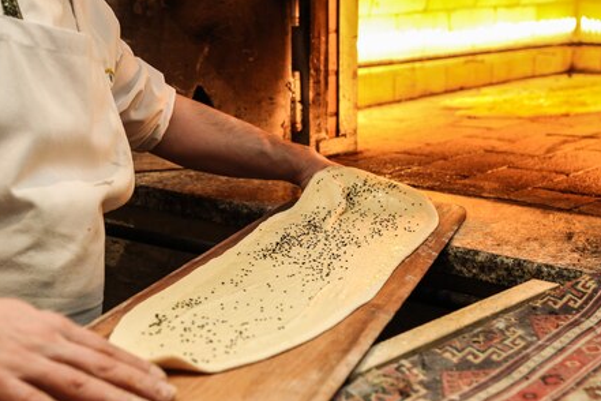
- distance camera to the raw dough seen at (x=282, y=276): 1.5 m
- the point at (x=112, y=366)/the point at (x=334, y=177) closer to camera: the point at (x=112, y=366)
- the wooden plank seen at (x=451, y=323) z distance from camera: 1.4 m
